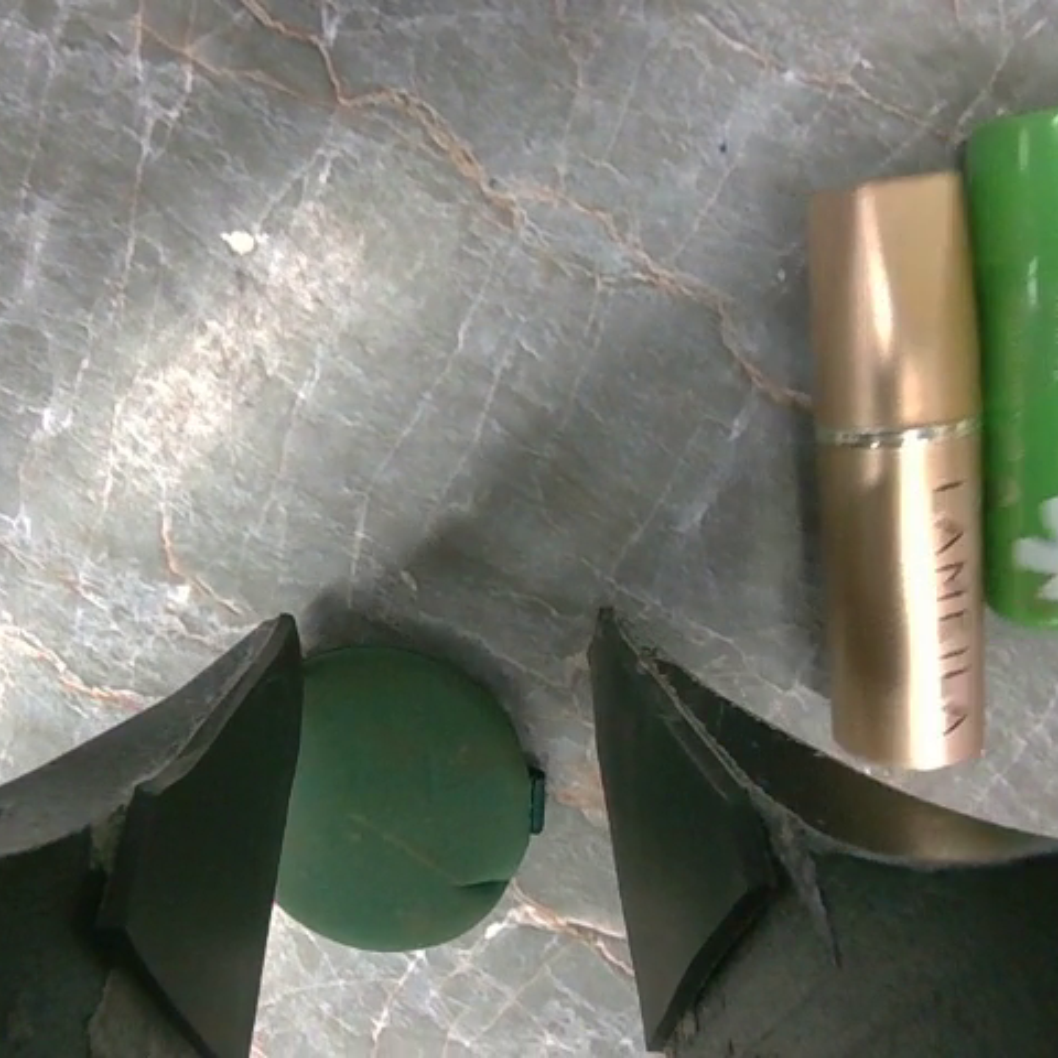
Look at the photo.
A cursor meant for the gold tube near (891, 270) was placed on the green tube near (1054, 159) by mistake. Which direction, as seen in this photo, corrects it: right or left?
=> left
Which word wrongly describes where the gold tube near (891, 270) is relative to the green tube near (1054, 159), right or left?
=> right
